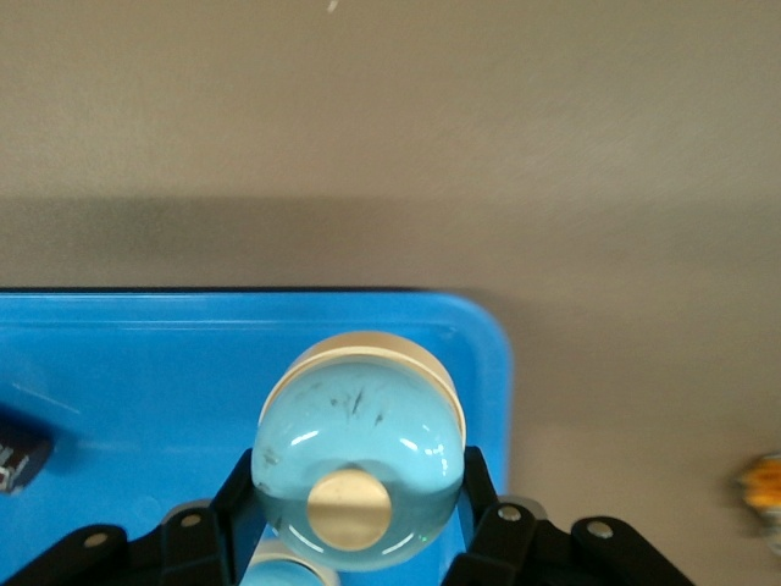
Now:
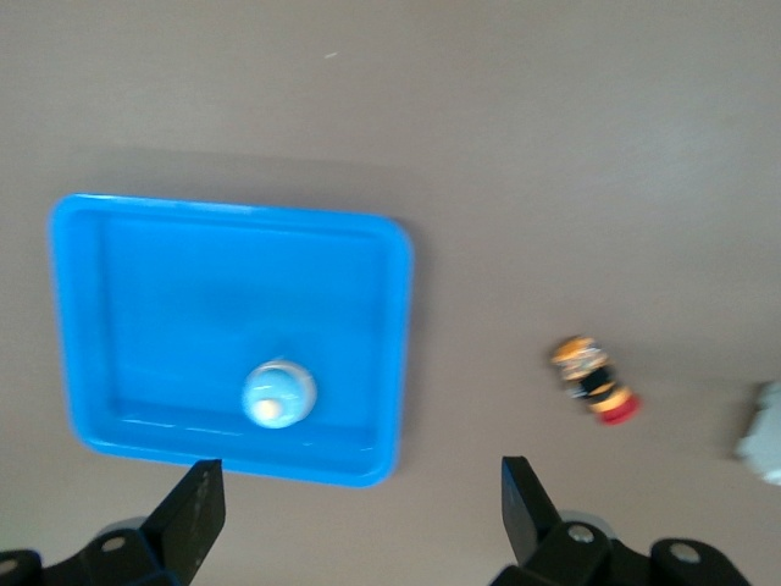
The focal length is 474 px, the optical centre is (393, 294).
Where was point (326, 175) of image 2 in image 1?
[336, 223]
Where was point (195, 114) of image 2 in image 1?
[84, 130]
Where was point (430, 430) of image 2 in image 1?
out of view
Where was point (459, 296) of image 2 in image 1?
[577, 407]
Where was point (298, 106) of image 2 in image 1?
[276, 104]
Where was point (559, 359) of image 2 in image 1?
[762, 503]
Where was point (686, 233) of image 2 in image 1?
out of view
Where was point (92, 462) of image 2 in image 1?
out of view
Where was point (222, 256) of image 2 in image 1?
[159, 379]
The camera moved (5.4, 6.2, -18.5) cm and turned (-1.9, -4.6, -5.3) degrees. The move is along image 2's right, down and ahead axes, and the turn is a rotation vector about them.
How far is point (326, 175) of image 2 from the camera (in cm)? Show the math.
In image 1: (336, 223)
Lens distortion: small
Corrected for the turn = (336, 223) rotated by (1.9, 4.6, 5.3) degrees = (382, 204)
Parallax in x = 382 − 326 = 56 px
Pixels from centre = 382 − 393 = -11 px
Depth = (focal length × move right − pixels from centre × move ahead) ÷ parallax = (474 × 5.4 − (-11) × (-18.5)) ÷ 56 = (2559.6 − 203.5) ÷ 56 = 2356.1 ÷ 56 = 42.1 cm
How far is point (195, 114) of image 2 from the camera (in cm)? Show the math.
In image 1: (84, 130)
Lens distortion: small
Corrected for the turn = (84, 130) rotated by (1.9, 4.6, 5.3) degrees = (148, 95)
Parallax in x = 148 − 195 = -47 px
Pixels from centre = 148 − 393 = -245 px
Depth = (focal length × move right − pixels from centre × move ahead) ÷ parallax = (474 × 5.4 − (-245) × (-18.5)) ÷ (-47) = (2559.6 − 4532.5) ÷ (-47) = -1972.9 ÷ (-47) = 42.0 cm
